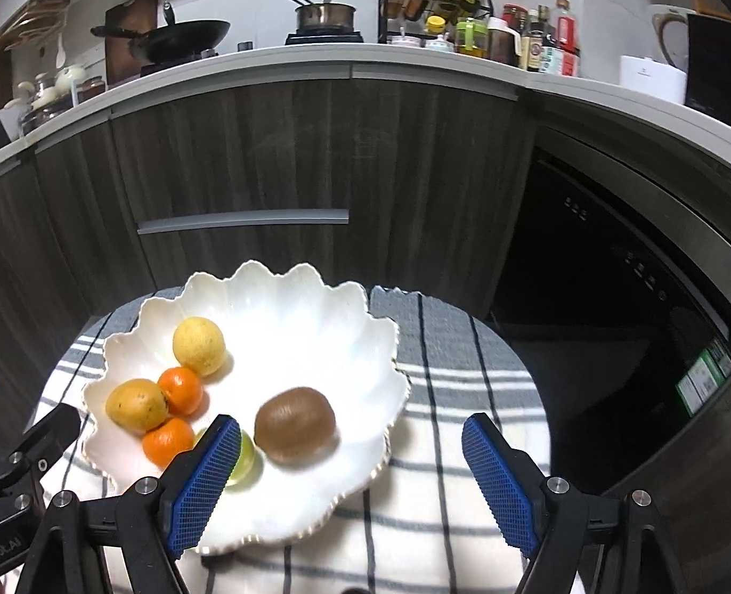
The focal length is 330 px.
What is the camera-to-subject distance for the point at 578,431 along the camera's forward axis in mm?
445

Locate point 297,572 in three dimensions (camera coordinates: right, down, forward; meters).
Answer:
(-0.047, 0.194, 0.168)

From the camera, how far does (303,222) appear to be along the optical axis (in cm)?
75.2

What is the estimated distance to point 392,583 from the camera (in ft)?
0.539

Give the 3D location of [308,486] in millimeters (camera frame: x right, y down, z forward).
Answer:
(-42, 141, 214)

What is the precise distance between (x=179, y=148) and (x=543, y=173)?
2.593ft

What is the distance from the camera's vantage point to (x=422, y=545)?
0.619 feet

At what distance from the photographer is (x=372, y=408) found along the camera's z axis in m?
0.248

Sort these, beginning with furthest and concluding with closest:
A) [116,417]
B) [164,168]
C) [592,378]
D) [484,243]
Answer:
[484,243]
[164,168]
[592,378]
[116,417]

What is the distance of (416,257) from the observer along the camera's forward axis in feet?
2.701

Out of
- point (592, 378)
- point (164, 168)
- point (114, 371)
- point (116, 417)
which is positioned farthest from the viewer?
point (164, 168)

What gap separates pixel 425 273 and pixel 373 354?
60.3cm

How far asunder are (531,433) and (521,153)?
24.55 inches

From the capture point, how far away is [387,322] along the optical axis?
275 millimetres

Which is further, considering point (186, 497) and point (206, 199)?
point (206, 199)

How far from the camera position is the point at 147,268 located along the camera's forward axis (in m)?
0.809

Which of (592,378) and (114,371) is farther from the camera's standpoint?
(592,378)

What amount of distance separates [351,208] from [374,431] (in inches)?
23.51

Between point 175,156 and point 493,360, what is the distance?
0.762m

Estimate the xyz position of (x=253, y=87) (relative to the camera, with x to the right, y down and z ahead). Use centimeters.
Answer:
(-22.3, -44.1, 55.2)

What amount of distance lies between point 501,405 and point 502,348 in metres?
0.082

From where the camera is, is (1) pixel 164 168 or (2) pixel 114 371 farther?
(1) pixel 164 168

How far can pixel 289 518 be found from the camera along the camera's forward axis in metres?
0.181
